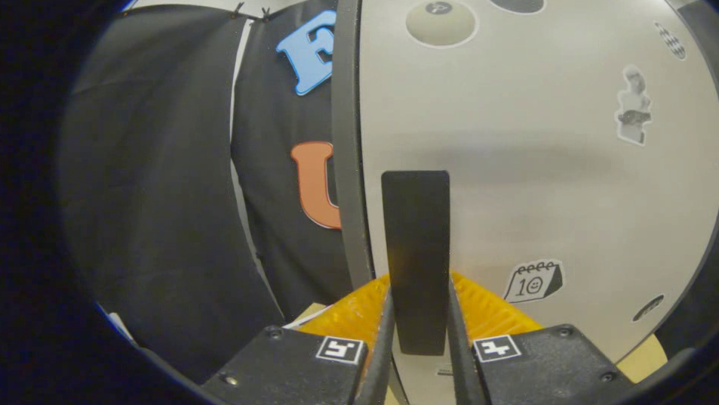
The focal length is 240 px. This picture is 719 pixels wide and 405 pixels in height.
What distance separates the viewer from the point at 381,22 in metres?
0.13

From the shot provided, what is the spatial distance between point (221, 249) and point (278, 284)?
0.878 ft

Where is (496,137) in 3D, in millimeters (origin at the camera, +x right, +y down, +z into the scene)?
(80, -43, 122)

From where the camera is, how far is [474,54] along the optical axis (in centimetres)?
11.4

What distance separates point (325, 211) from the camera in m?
0.69

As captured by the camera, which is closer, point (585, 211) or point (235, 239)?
point (585, 211)

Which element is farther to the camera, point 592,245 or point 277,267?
point 277,267

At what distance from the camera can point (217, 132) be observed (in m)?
0.72

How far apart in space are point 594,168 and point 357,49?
193 millimetres

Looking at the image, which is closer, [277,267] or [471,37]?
[471,37]

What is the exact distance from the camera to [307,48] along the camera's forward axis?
0.63m

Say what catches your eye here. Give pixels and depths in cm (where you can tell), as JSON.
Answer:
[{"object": "black cloth", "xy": [157, 191]}, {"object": "cabinet door", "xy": [526, 153], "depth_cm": 11.6}]

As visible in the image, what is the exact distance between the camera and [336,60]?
15.3cm

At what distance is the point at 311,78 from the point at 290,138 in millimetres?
220

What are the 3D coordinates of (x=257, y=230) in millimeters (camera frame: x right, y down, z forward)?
(-379, 121, 835)

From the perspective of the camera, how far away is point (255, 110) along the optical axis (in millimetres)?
718

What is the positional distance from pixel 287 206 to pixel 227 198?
25.8 centimetres

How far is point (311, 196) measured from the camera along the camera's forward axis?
694mm
